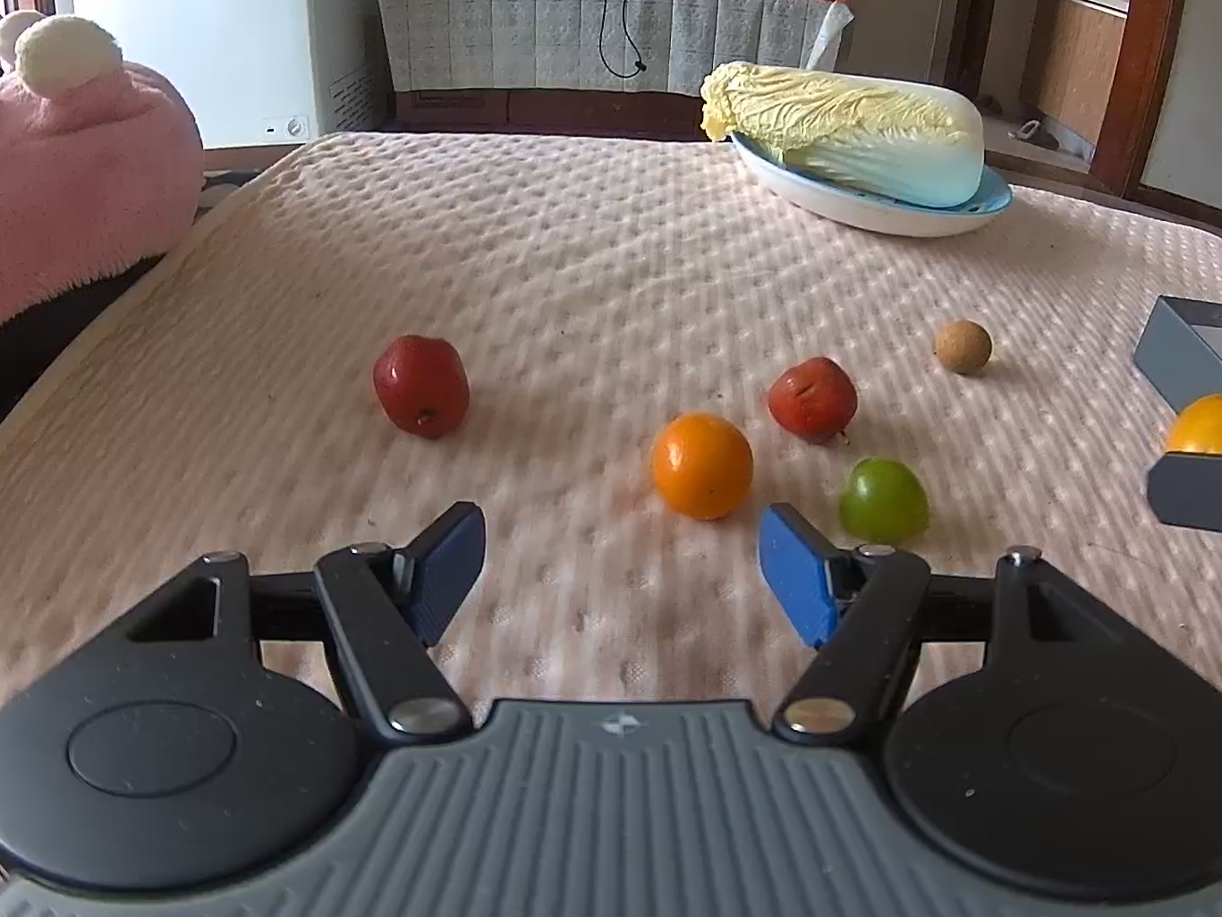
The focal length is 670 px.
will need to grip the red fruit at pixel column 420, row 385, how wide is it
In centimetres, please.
approx. 3.3 cm

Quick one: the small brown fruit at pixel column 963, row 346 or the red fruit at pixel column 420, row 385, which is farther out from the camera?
the small brown fruit

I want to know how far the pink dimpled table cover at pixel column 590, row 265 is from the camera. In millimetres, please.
approx. 332 mm

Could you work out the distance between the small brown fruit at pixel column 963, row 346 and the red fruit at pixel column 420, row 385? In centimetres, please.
approx. 22.3 cm

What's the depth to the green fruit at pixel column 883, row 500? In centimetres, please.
approx. 19.0 cm

